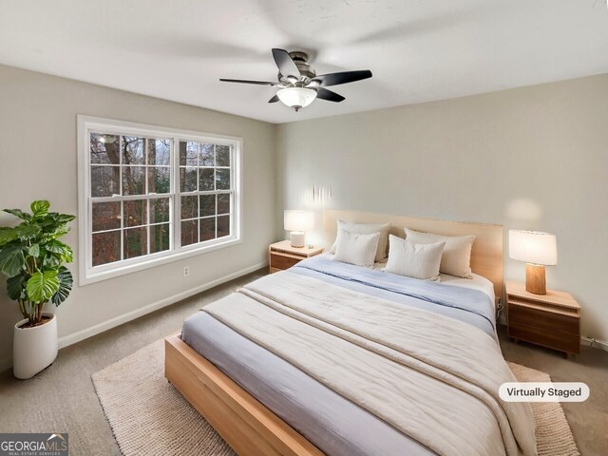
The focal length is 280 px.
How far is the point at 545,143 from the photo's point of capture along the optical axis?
8.62 feet

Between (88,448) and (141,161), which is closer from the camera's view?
(88,448)

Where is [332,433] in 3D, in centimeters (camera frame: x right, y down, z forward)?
(12, 86, 120)

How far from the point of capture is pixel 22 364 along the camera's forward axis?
2105mm

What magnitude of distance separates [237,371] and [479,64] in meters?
2.75

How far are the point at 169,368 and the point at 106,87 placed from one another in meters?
2.60

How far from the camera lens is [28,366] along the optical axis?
2.12 m

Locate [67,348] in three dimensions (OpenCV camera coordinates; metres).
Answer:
(-2.11, 1.08, 2.55)

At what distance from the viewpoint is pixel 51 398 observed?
6.42ft

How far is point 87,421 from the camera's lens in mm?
1785

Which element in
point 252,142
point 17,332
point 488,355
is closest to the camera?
point 488,355

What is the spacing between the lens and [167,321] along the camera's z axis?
305 centimetres

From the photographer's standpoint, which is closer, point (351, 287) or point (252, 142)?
point (351, 287)

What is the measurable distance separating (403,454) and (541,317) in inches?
87.3

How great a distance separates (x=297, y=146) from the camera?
14.5ft

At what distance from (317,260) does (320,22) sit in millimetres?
2291

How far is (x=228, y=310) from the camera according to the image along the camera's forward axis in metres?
2.11

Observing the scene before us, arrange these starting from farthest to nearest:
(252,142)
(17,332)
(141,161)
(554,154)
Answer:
(252,142), (141,161), (554,154), (17,332)

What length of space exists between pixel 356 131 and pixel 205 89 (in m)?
1.93

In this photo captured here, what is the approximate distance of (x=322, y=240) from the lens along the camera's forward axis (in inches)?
168

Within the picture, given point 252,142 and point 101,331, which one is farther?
point 252,142

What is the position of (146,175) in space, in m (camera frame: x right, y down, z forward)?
(-1.78, -0.60, 3.23)

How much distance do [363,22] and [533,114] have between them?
2098 millimetres
